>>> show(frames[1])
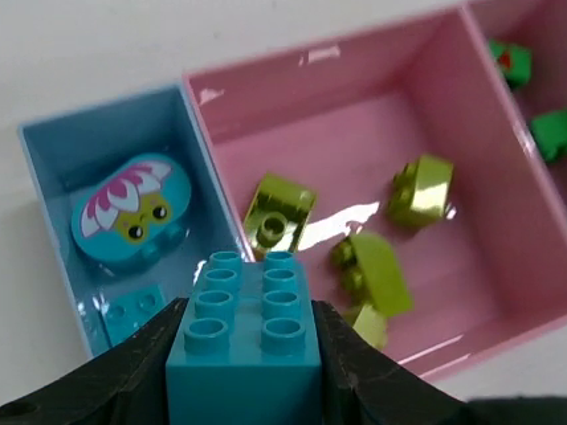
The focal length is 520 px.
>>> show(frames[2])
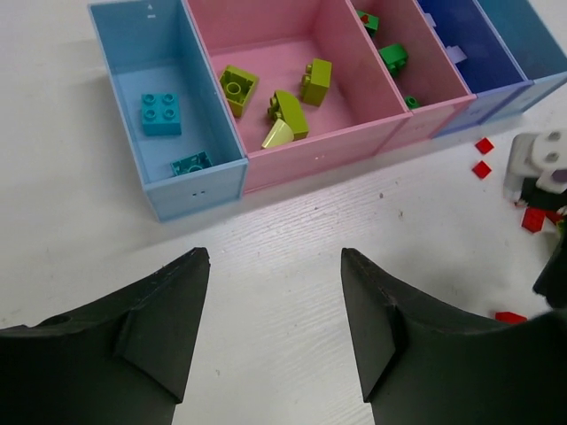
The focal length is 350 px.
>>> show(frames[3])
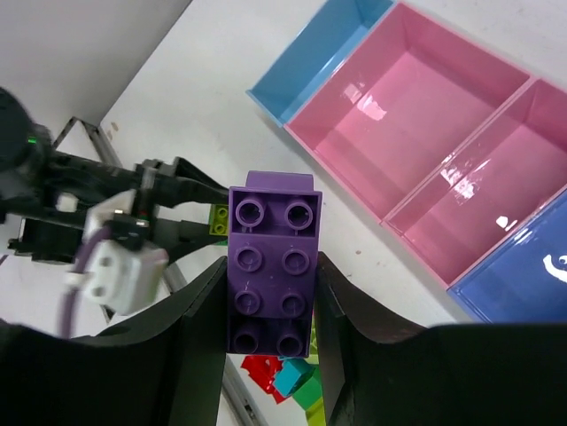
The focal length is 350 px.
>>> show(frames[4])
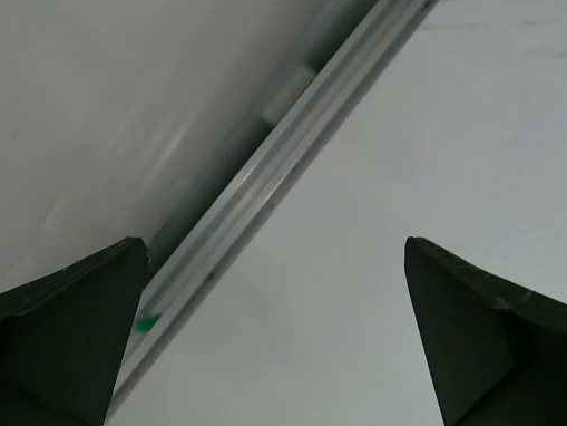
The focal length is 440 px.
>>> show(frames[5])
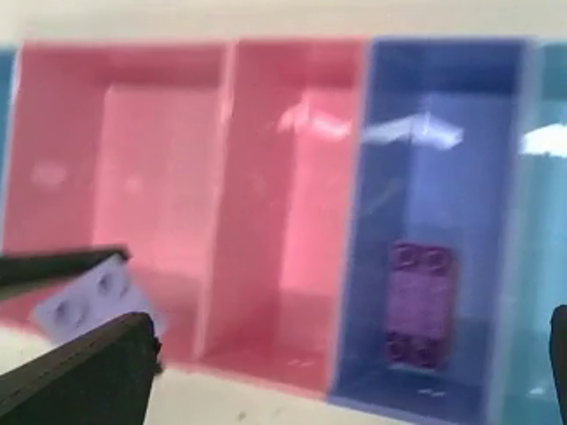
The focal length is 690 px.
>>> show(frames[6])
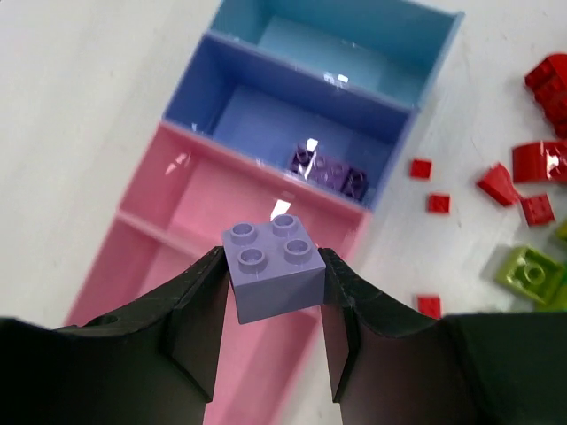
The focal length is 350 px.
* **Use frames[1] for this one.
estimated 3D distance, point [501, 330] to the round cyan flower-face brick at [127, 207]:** 20 centimeters.
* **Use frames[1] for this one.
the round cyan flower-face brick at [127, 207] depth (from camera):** 25 centimeters.
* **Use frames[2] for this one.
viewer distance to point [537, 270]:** 35 centimeters.
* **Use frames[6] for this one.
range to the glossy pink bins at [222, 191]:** 31 centimeters.
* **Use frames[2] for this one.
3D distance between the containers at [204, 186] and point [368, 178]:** 17 centimeters.
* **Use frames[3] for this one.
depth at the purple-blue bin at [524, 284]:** 30 centimeters.
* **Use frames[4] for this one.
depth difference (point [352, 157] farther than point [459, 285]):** 28 centimeters.
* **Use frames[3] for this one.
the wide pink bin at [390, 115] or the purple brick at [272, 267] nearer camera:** The purple brick.
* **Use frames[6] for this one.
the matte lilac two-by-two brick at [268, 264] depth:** 12 centimeters.
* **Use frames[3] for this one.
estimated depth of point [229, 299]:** 13 centimeters.
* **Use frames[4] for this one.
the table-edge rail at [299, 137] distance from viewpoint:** 39 centimeters.
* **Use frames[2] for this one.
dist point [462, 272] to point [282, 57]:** 29 centimeters.
